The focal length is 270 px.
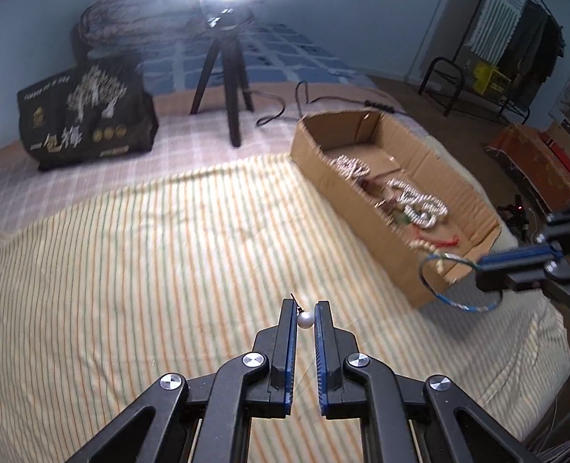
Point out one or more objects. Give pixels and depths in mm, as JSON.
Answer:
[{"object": "striped cloth", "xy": [130, 270], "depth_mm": 229}, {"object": "small pearl", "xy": [305, 319], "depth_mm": 116}]

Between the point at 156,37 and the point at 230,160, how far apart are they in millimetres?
865

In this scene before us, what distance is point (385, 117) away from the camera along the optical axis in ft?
1.204

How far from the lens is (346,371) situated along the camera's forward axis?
0.074 metres

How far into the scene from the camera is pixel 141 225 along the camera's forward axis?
0.852ft

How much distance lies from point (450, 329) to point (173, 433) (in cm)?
28.3

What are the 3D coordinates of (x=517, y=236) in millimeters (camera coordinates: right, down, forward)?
(1022, 11, 844)

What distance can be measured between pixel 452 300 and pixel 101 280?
0.378 meters

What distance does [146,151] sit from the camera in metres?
0.337

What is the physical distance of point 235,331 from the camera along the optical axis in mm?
212

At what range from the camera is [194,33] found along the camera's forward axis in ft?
2.566

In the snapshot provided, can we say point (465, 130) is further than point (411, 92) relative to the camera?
No

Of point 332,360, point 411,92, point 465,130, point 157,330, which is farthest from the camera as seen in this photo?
point 411,92

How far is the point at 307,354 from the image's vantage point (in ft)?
0.682

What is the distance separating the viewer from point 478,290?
0.266 metres

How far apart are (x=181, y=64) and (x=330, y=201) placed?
626mm

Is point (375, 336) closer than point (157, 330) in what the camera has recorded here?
No

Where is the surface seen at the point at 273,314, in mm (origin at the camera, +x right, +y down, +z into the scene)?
(-11, 72, 225)
